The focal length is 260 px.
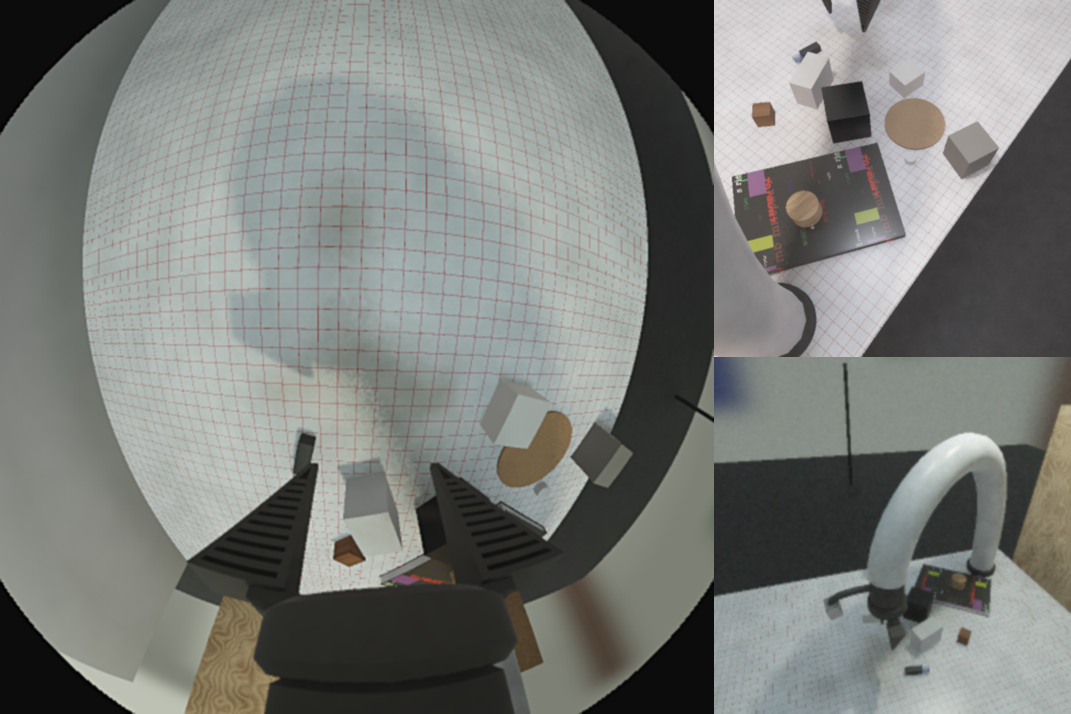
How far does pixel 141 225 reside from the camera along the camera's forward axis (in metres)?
0.157

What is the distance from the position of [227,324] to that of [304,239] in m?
0.087

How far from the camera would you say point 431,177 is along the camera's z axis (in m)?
0.148

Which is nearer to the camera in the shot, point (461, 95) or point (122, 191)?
point (461, 95)

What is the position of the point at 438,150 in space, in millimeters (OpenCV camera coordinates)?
(58, -149, 141)

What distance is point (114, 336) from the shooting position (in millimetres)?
188

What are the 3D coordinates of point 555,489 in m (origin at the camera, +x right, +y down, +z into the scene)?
(0.252, 0.169, 0.235)

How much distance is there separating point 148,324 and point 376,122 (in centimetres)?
25.3

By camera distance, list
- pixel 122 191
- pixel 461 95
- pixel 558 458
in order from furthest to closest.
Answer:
pixel 558 458
pixel 122 191
pixel 461 95

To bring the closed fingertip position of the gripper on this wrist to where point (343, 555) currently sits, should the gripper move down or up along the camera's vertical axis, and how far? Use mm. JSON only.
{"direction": "down", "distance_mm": 155}

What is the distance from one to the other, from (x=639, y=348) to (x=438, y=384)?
2089 millimetres

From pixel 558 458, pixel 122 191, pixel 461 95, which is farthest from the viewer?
pixel 558 458

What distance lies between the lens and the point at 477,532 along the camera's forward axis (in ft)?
0.265

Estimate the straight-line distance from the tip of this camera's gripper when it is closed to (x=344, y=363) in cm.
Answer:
8.0

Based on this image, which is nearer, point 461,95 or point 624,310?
point 461,95

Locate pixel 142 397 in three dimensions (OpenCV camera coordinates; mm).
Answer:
(-225, 42, 207)

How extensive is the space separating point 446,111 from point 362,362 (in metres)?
0.212

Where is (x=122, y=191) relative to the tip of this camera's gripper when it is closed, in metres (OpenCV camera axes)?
(-0.241, -0.224, 0.006)

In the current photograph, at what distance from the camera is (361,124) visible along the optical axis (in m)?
0.136

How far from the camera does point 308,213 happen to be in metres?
0.159

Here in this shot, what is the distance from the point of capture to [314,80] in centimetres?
12.1

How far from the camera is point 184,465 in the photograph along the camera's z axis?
9.08 inches

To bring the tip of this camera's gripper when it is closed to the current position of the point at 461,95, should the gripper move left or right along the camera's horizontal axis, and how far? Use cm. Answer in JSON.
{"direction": "right", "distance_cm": 7.4}

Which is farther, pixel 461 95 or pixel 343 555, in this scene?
pixel 343 555

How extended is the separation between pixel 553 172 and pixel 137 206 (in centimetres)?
36.7

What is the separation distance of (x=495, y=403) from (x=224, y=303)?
227 mm

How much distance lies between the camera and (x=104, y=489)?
0.242m
